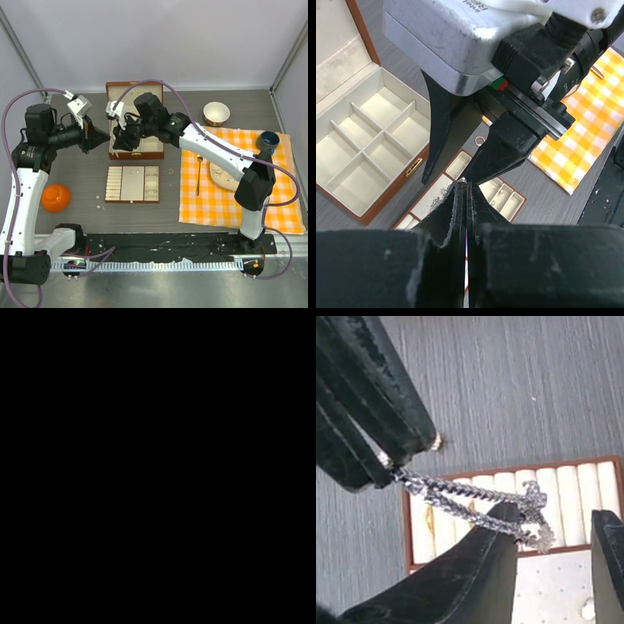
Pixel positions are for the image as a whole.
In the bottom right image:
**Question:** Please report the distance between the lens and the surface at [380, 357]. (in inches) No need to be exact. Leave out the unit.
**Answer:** 3

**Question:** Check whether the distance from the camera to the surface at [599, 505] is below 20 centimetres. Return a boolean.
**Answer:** False

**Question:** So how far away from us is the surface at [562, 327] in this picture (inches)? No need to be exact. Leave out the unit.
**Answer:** 16

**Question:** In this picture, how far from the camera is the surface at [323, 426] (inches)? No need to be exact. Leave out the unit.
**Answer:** 3

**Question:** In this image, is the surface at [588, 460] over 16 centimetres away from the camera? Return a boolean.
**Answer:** True

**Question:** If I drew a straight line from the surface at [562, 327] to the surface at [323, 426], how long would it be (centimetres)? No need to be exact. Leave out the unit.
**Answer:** 37

